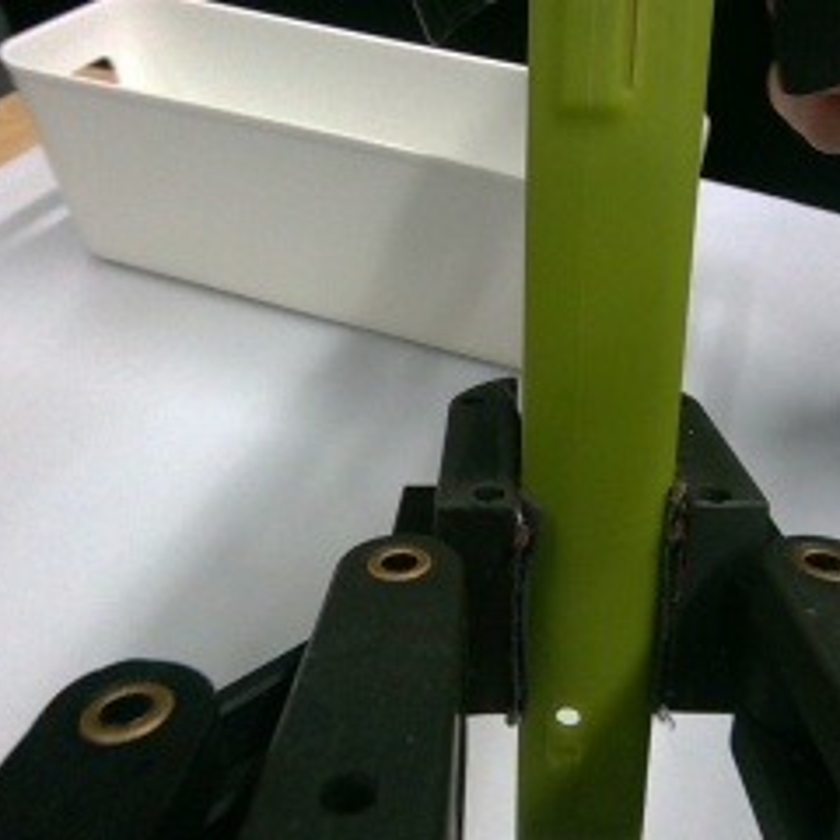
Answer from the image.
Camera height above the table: 223 millimeters.
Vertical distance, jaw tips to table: 138 millimeters.
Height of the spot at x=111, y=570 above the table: 0 millimeters.
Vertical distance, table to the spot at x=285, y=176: 73 millimeters.
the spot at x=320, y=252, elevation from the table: 41 millimeters.
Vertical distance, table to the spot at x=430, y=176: 86 millimeters.
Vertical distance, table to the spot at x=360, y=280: 31 millimeters.
